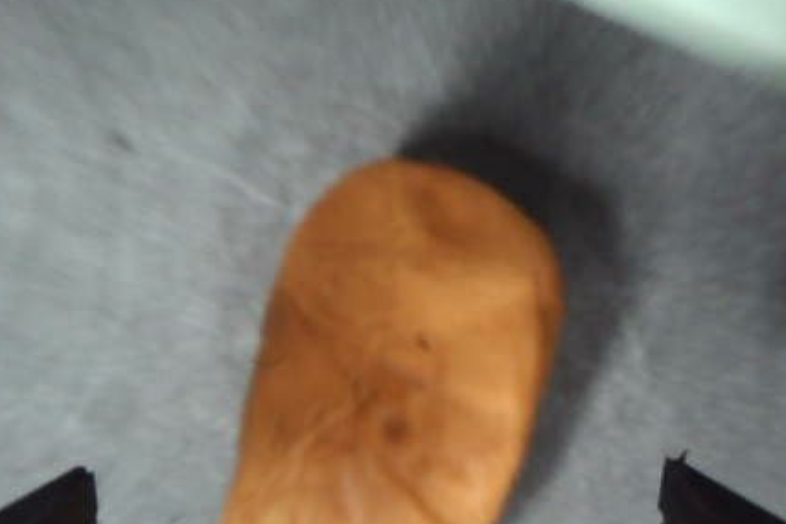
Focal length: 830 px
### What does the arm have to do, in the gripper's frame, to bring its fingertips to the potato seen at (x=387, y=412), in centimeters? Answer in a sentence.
Reaching the potato seen at (x=387, y=412) means the fingers travel 0.1 centimeters to the right, 0.8 centimeters up and 0.9 centimeters forward.

